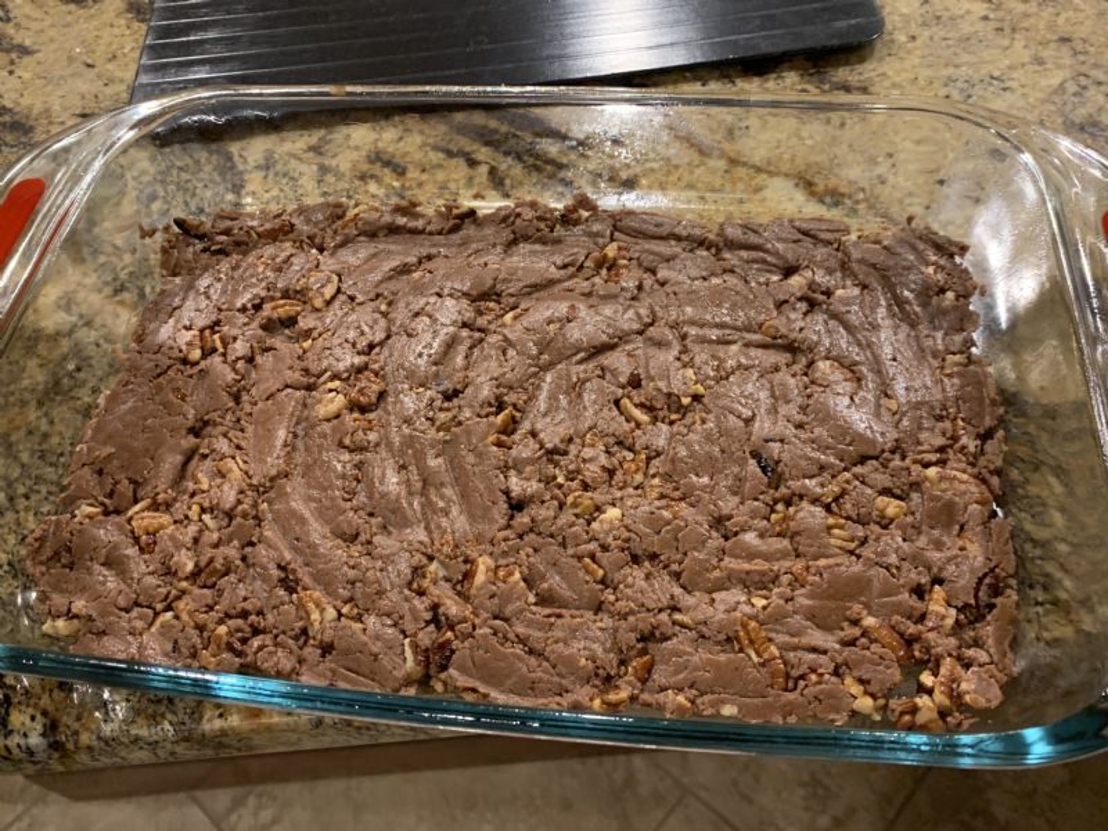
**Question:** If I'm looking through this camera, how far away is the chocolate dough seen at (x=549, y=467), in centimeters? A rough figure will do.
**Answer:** It's about 39 centimeters away.

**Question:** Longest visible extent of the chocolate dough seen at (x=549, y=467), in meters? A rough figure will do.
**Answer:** 0.28 meters end to end.

